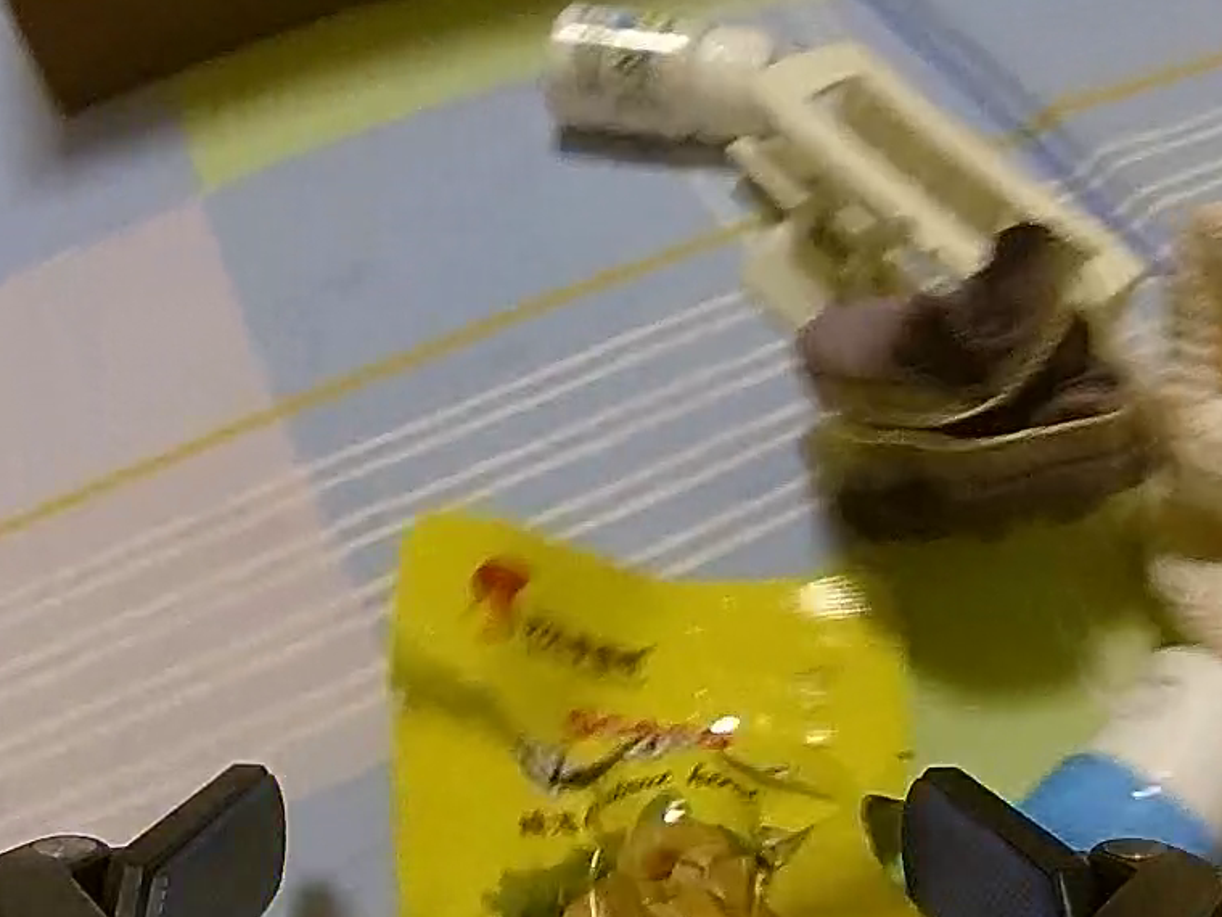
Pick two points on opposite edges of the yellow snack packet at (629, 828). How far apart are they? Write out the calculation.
Real size ≈ 6.4 cm
Opposite edges: (396, 831), (864, 826)
Size in the image = √((864 - 396)² + (831 - 826)²) = 468 px
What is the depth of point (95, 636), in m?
0.192
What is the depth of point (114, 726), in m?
0.182
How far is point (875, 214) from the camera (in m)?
0.203
